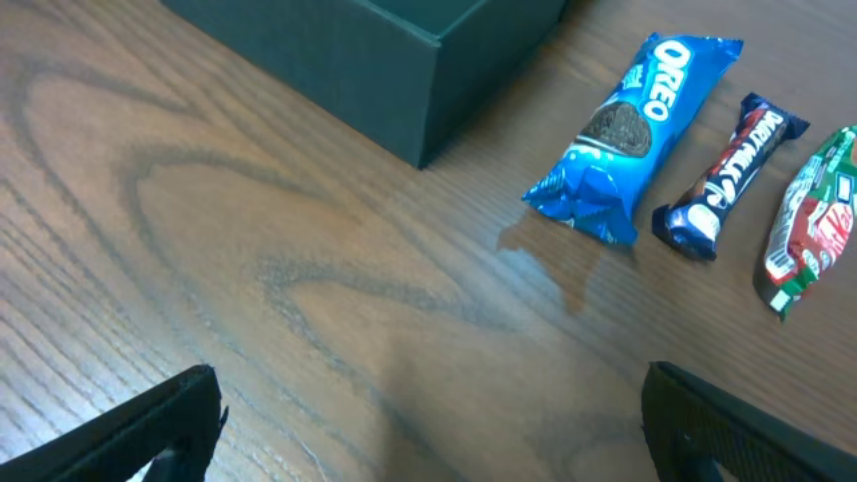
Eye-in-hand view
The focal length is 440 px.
**Sideways move to line up with the blue Oreo pack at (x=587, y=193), please.**
8 centimetres right

**Sideways move to line up with the green-and-red packet, please.**
19 centimetres right

**Please tell me the depth of the green-and-red packet as seen from the camera.**
roughly 21 centimetres

**Give the depth of the blue Oreo pack relative to the camera.**
roughly 20 centimetres

